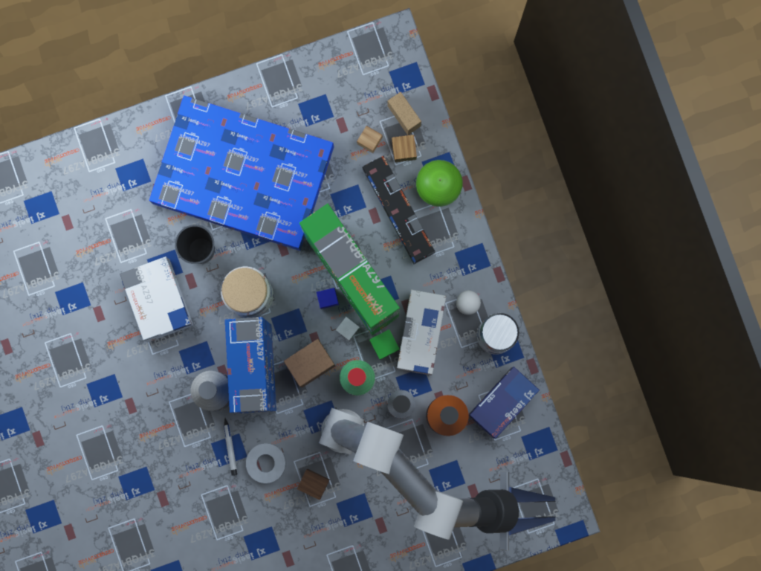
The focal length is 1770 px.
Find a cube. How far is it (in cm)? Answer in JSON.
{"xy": [369, 139], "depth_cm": 309.8}
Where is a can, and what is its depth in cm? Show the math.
Location: (498, 333)
Edge pixels: (483, 348), (513, 318)
Apparent size = sqrt((513 - 483)**2 + (348 - 318)**2) = 42 px
Real size ~ 7.2 cm
Distance = focal length * real size / apparent size = 1770 * 7.2 / 42 = 303.4 cm
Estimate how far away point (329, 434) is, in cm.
293.6
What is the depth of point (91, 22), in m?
3.884
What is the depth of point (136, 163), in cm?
313.0
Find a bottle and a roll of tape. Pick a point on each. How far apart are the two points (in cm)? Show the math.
Bottle: at (357, 378), depth ~ 292.4 cm
Roll of tape: at (257, 471), depth ~ 306.9 cm
Offset across the image ~ 24.5 cm
Depth offset = 306.9 - 292.4 = 14.5 cm
Distance = sqrt(offset across the image**2 + depth offset**2) = sqrt(24.5**2 + 14.5**2) = 28.5 cm
